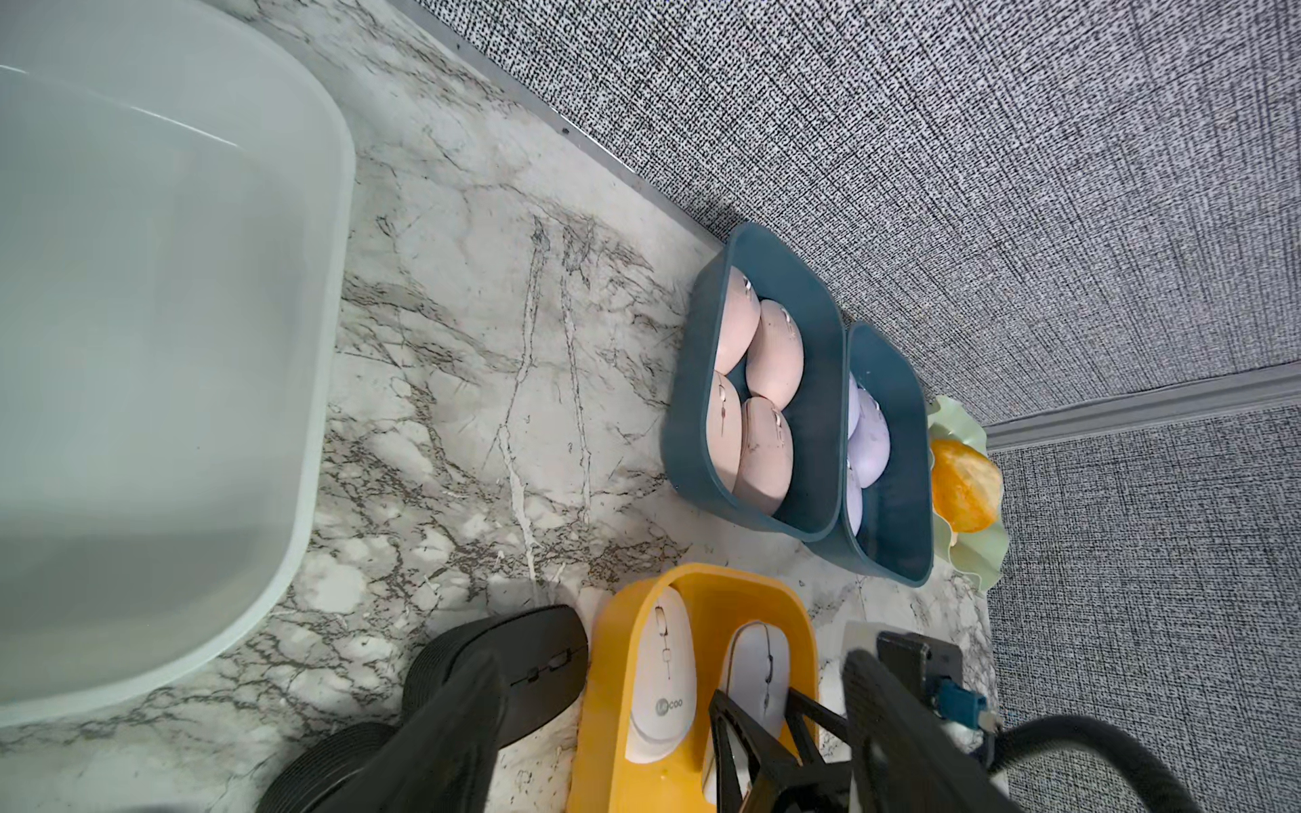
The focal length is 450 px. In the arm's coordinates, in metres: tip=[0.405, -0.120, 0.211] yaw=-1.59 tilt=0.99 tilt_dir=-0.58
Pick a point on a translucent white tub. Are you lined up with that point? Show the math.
Translucent white tub: pixel (141, 352)
Spot straight below the gripper: (430, 612)
Offset right in the picture ~ -0.129 m
Offset up in the picture ~ 0.104 m
Picture right, in the arm's axes = (cos(yaw), sin(yaw)) = (cos(-1.59), sin(-1.59)) = (-0.019, -1.000)
Picture up, in the arm's axes = (-sin(yaw), cos(yaw)) = (1.000, -0.019)
Move = offset right * picture right + offset up * picture up = -0.129 * (-0.019, -1.000) + 0.104 * (1.000, -0.019) = (0.106, 0.127) m
New position = tip + move = (0.405, -0.120) + (0.106, 0.127) = (0.511, 0.007) m
Length of the move = sqrt(0.106**2 + 0.127**2) = 0.165 m
Lined up (within 0.02 m)? 0.165 >= 0.02, so no
